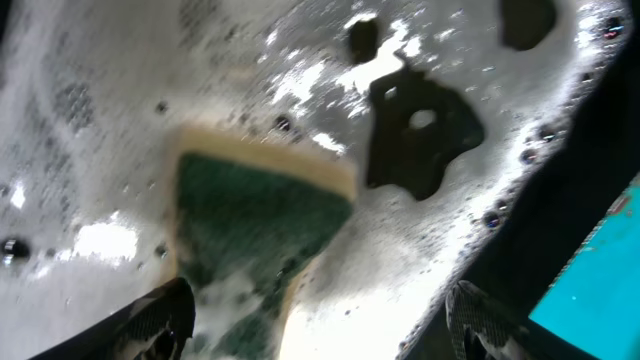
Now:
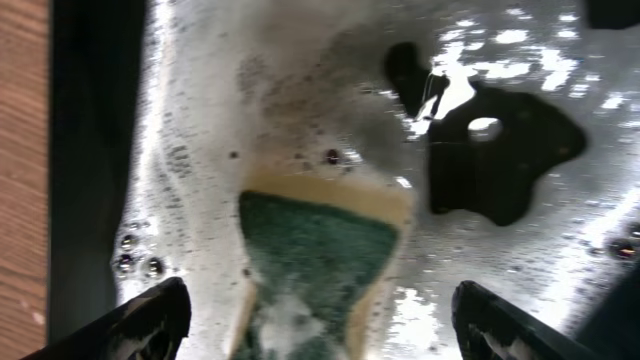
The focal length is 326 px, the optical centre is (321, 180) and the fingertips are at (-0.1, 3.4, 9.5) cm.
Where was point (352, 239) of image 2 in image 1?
[307, 211]
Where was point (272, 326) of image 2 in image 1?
[205, 308]
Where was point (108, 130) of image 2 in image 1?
out of view
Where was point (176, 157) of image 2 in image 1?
[70, 98]
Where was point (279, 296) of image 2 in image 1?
[219, 274]
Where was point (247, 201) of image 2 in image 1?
[191, 165]
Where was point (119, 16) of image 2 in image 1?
out of view
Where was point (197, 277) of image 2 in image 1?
[88, 259]
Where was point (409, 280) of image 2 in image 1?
[336, 250]
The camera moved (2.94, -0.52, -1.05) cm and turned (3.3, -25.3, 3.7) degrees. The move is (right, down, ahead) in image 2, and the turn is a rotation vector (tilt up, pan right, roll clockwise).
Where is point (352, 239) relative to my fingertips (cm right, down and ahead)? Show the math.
Same point in image 1: (307, 211)
Lens distortion: small
With the camera's turn undone = (307, 211) rotated by (-3.3, 25.3, -3.7) degrees = (462, 230)
Parallax in x = 462 - 352 = 110 px
Pixels from centre = 462 - 321 = 141 px
Depth = (focal length × move right - pixels from centre × move ahead) / parallax = (326 × 2.94 - 141 × (-1.05)) / 110 = (958.44 - (-148.05)) / 110 = 1106.49 / 110 = 10.1 cm
Right of the camera = (x - centre x) × depth / focal length = (352 - 321) × 10.1 / 326 = 1.0 cm
Down from the camera = (y - centre y) × depth / focal length = (239 - 180) × 10.1 / 326 = 1.8 cm
From the fingertips = (right, down, depth) - fingertips = (1.0, 1.8, 10.1) - (-0.1, 3.4, 9.5) = (1.1, -1.6, 0.6) cm
Between the fingers? maybe
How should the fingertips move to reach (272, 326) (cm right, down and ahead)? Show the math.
Same point in image 1: (205, 308)
Lens distortion: small
With the camera's turn undone = (205, 308) rotated by (-3.3, 25.3, -3.7) degrees = (361, 326)
Parallax in x = 361 - 272 = 89 px
Pixels from centre = 361 - 321 = 40 px
Depth = (focal length × move right - pixels from centre × move ahead) / parallax = (326 × 2.94 - 40 × (-1.05)) / 89 = (958.44 - (-42)) / 89 = 1000.44 / 89 = 11.2 cm
Right of the camera = (x - centre x) × depth / focal length = (272 - 321) × 11.2 / 326 = -1.7 cm
Down from the camera = (y - centre y) × depth / focal length = (326 - 180) × 11.2 / 326 = 5.0 cm
From the fingertips = (right, down, depth) - fingertips = (-1.7, 5.0, 11.2) - (-0.1, 3.4, 9.5) = (-1.6, 1.6, 1.7) cm
Between the fingers? no
